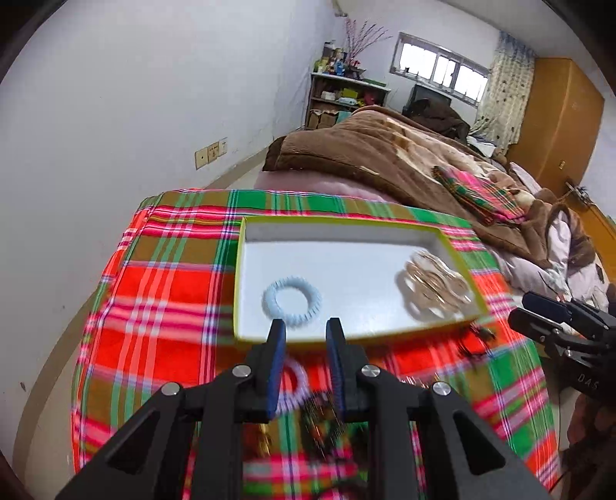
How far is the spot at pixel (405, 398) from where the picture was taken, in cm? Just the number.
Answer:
6
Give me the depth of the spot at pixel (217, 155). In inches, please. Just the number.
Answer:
43
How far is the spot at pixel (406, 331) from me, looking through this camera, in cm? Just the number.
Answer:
19
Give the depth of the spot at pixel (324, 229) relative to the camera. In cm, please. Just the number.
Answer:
29
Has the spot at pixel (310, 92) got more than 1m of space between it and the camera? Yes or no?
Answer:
Yes
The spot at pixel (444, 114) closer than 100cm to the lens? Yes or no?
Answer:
No
